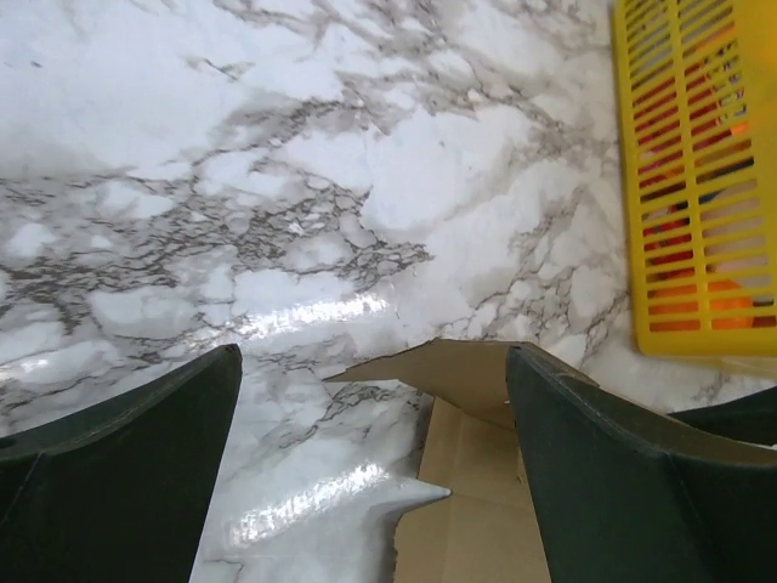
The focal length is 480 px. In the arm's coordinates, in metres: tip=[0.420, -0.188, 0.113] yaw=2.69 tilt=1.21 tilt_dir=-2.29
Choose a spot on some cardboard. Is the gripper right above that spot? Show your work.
Cardboard: pixel (478, 535)
Spot straight below the gripper: (262, 378)
Gap right in the image ≈ 0.137 m
Gap up in the image ≈ -0.086 m
Image right, in the arm's axes = (cos(yaw), sin(yaw)) = (cos(2.69), sin(2.69)) = (-0.900, 0.436)
Image up, in the arm's axes = (-sin(yaw), cos(yaw)) = (-0.436, -0.900)
Move = gap right × image right + gap up × image up = 0.137 × (-0.900, 0.436) + (-0.086) × (-0.436, -0.900) = (-0.086, 0.137) m
Goal = tip + move = (0.420, -0.188) + (-0.086, 0.137) = (0.334, -0.051) m
Distance to move = √((-0.086)² + 0.137²) = 0.162 m
Lined up (within 0.02 m)? 0.162 ≥ 0.02, so no
